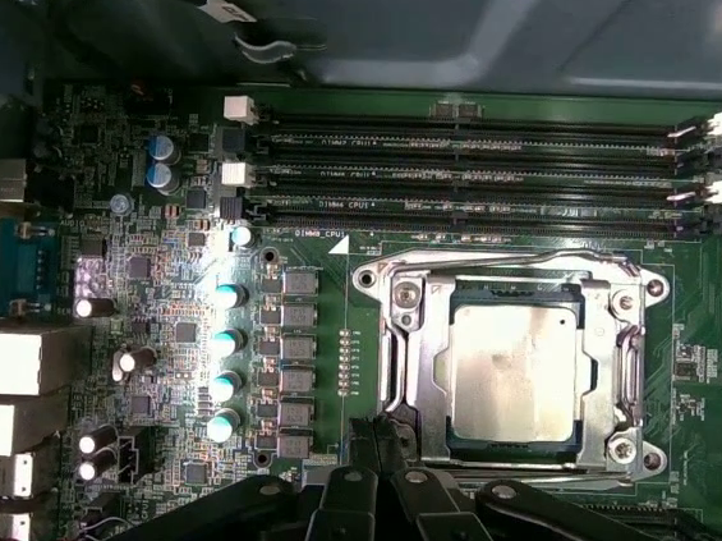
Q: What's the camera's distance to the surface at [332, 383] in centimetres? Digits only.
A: 16.5
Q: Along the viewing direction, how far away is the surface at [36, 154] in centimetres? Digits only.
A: 15.9
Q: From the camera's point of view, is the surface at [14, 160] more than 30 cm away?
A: no
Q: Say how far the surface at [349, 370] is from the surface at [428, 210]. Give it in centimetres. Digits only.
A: 5.8
